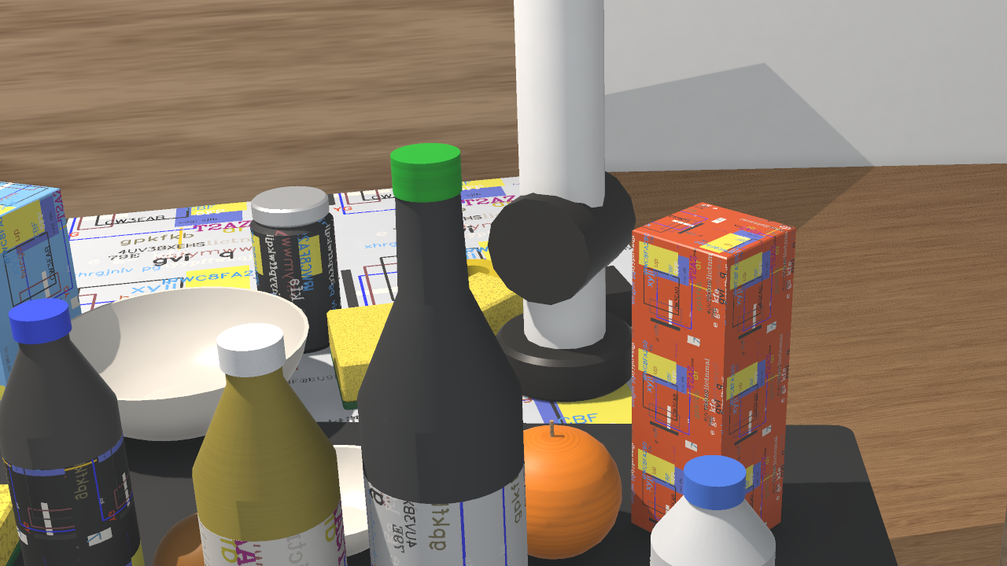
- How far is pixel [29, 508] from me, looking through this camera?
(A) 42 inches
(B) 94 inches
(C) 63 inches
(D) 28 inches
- (D)
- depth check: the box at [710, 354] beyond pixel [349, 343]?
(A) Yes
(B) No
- (B)
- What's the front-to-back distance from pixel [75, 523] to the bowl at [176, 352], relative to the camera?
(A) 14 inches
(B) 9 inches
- (A)
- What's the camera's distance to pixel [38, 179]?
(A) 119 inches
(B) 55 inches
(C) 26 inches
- (B)
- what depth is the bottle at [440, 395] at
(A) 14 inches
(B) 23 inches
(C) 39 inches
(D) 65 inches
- (B)
